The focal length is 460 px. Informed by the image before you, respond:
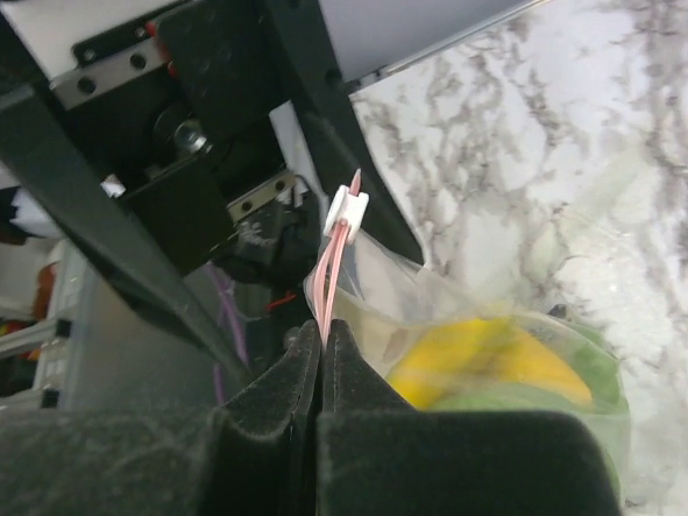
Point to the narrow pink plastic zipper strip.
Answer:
[327,295]

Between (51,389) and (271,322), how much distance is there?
42.4cm

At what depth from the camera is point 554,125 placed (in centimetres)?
45.0

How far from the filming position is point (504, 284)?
1.380 feet

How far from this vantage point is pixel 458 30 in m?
0.593

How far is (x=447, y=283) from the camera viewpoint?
0.450 m

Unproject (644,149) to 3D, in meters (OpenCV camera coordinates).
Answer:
(0.265, -0.095, 0.399)

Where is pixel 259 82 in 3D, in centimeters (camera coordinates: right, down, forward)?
(-3.5, -7.2, 18.8)

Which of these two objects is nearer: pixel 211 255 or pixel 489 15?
pixel 211 255

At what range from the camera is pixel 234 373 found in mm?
157

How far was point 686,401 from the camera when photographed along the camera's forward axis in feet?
1.060

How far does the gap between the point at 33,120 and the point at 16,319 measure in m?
2.032

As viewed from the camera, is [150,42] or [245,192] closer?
[150,42]

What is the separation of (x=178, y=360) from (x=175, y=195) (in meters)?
0.466

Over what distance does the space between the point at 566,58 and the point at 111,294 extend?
71.1cm

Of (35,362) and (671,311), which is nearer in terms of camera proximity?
(671,311)

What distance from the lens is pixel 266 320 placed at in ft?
1.796

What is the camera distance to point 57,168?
0.471ft
